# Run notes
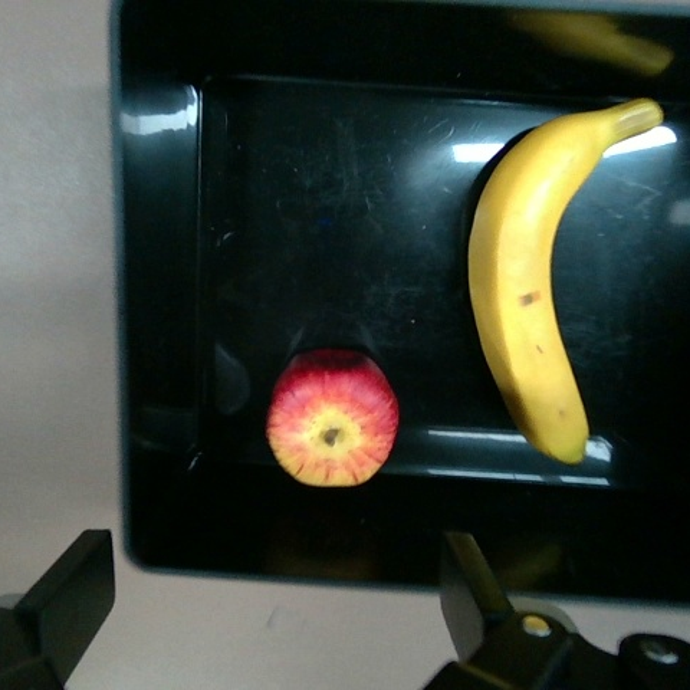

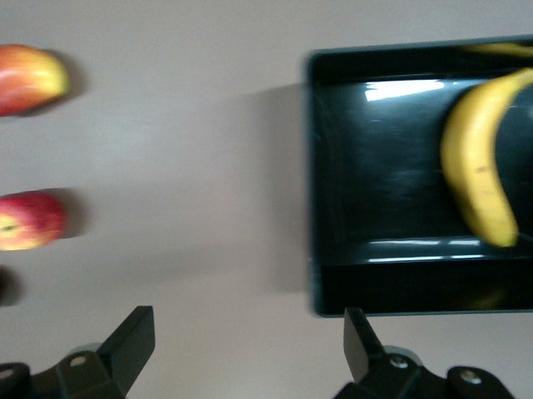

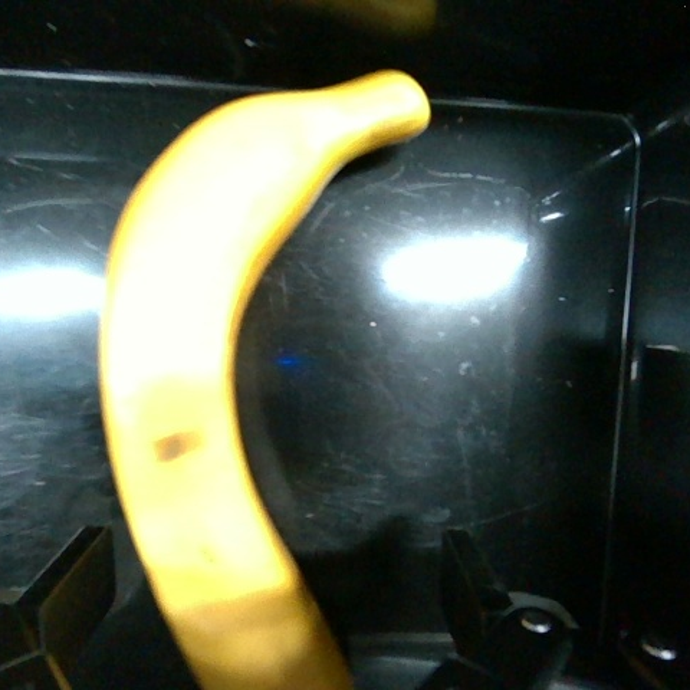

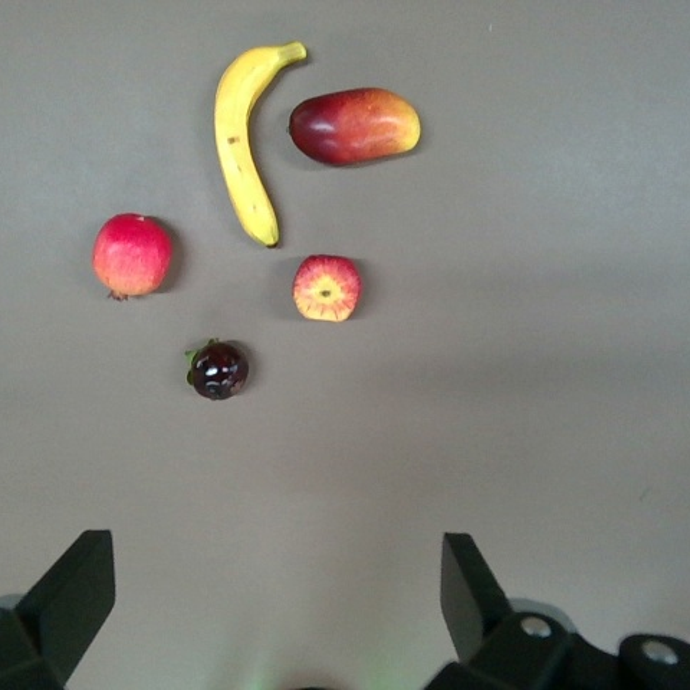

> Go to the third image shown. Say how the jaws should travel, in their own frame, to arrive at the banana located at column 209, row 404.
14 millimetres left / 52 millimetres up / 28 millimetres back
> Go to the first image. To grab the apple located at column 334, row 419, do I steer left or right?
right
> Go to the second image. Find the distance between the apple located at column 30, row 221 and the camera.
about 354 millimetres
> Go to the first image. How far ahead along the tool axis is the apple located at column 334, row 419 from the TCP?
about 104 millimetres
